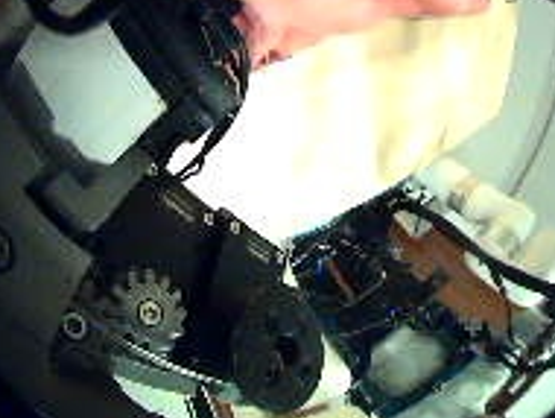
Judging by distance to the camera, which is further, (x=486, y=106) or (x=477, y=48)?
(x=486, y=106)

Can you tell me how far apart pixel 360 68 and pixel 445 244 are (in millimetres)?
1762

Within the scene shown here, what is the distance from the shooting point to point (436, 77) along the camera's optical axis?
0.860ft

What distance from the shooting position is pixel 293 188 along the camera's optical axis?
324 millimetres

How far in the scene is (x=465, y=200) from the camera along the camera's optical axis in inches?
15.73

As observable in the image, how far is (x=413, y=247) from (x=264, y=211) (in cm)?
167.3

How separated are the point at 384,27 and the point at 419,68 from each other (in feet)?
0.346

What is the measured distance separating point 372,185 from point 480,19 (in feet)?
1.287

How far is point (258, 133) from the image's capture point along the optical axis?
0.775ft

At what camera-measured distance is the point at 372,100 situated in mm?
253

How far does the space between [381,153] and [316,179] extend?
122mm

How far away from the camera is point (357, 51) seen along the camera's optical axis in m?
0.192

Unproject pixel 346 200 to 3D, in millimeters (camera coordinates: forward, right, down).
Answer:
(399, 121, -11)

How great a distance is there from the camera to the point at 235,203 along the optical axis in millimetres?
309

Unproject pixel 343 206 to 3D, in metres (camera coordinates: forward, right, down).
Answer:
(0.410, 0.118, -0.001)

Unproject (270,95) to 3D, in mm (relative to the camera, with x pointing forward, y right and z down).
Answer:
(205, -9, -113)

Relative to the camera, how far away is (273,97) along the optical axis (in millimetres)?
208

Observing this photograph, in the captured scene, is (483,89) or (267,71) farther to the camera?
(483,89)

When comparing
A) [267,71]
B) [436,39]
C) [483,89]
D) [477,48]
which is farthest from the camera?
[483,89]

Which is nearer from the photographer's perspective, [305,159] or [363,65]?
[363,65]

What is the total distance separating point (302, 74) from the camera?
19.6 cm

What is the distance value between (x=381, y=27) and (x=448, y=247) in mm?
1785

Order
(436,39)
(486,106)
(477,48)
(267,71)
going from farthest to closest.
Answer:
(486,106), (477,48), (436,39), (267,71)
